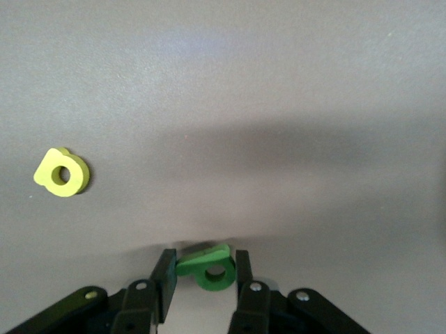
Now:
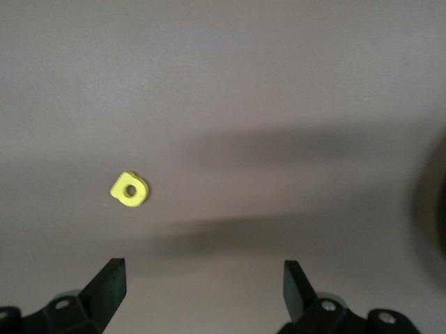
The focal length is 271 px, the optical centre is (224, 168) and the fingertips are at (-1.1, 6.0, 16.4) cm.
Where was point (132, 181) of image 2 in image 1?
[63, 160]
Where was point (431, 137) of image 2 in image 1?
out of view
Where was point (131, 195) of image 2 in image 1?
[65, 182]
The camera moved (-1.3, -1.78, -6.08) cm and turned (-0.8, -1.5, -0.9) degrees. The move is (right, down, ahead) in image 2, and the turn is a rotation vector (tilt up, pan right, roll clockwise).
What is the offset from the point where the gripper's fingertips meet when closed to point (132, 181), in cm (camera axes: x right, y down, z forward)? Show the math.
Same point in image 1: (63, 160)
Lens distortion: small
With the camera's turn undone = (63, 160) rotated by (0.8, 1.5, 0.9) degrees = (73, 154)
Shift in x = 73 − 132 = -59 px
Pixels from centre = 73 − 224 = -151 px
Depth = (focal length × move right − pixels from centre × move ahead) ÷ shift = (271 × (-1.3) − (-151) × (-6.08)) ÷ (-59) = (-352.3 − 918.08) ÷ (-59) = -1270.38 ÷ (-59) = 21.5 cm
Right of the camera = (x − centre x) × depth ÷ focal length = (132 − 224) × 21.5 ÷ 271 = -7.3 cm
Down from the camera = (y − centre y) × depth ÷ focal length = (181 − 168) × 21.5 ÷ 271 = 1.0 cm
From the fingertips = (right, down, depth) − fingertips = (-7.3, 1.0, 21.5) − (-1.1, 6.0, 16.4) = (-6.2, -5.0, 5.1) cm
Between the fingers? no
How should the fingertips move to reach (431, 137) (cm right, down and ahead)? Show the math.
Same point in image 1: out of view, so can't triangulate
Depth ≈ 20.7 cm
Right of the camera ≈ 16.0 cm
Down from the camera ≈ -2.4 cm
From the fingertips = (right, down, depth) − fingertips = (16.0, -2.4, 20.7) − (-1.1, 6.0, 16.4) = (17.1, -8.4, 4.3) cm
Between the fingers? no
